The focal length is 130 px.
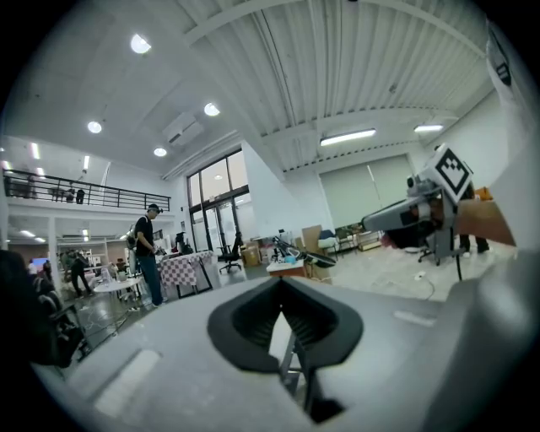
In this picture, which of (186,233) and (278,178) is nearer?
(278,178)

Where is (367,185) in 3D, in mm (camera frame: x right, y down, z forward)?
(3029, -942, 3697)

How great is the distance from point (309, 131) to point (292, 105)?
592 millimetres

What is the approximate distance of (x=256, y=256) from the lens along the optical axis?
359.5 cm

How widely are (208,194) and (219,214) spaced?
3.851 ft

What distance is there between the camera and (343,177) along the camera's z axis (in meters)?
3.89

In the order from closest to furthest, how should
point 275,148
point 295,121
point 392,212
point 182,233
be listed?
point 392,212
point 295,121
point 275,148
point 182,233

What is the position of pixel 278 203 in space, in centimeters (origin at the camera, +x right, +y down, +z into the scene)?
(7.0, -31.9, 421.1)

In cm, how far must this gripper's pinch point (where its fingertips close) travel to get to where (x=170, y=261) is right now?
243.1

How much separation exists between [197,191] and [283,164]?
464.3 cm

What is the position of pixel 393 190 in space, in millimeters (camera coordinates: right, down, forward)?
(4002, -792, 3432)

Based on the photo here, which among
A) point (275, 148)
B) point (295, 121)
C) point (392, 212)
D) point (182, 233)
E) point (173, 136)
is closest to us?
point (392, 212)

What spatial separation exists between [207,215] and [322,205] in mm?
4879

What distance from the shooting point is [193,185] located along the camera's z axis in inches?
228.13

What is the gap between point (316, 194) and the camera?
3.98 meters

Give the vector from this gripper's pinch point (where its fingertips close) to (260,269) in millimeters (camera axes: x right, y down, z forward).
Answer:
(-436, 1413, 3025)

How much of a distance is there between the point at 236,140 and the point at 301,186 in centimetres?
336.9

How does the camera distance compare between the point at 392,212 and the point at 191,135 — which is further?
the point at 191,135

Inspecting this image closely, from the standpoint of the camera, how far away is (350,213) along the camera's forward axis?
12.402ft

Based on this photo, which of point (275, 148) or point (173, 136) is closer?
point (275, 148)

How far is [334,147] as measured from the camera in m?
3.19

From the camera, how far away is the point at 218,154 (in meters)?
5.20

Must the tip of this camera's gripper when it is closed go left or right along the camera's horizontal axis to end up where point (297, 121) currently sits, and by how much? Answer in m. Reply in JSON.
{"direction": "right", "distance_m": 0.378}

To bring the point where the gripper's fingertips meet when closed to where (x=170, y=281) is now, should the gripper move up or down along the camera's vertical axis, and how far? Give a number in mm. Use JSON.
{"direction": "down", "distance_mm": 1100}

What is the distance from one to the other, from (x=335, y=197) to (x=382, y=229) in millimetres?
4180

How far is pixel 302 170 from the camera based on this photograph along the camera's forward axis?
4.11 m

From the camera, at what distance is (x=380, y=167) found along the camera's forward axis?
11.759 ft
